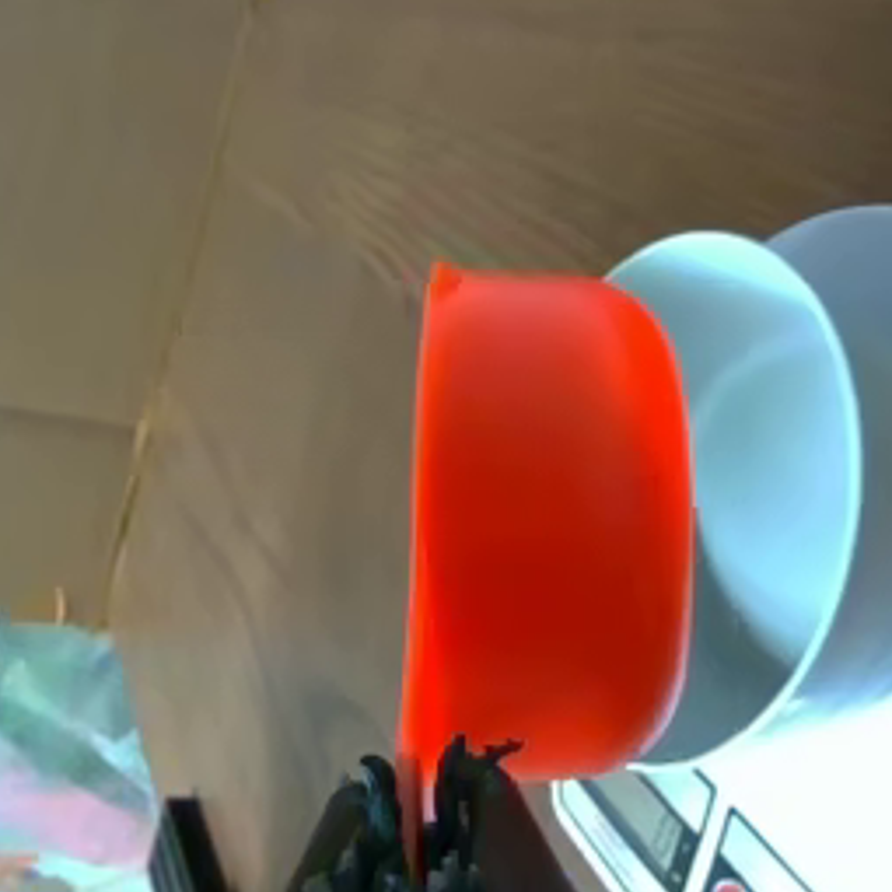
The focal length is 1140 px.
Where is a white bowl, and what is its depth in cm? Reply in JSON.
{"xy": [872, 522], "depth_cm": 20.4}
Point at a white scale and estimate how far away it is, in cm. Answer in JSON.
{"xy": [827, 865], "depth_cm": 27.3}
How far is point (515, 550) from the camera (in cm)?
11.3
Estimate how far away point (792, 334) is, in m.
0.27
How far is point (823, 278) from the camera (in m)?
0.27
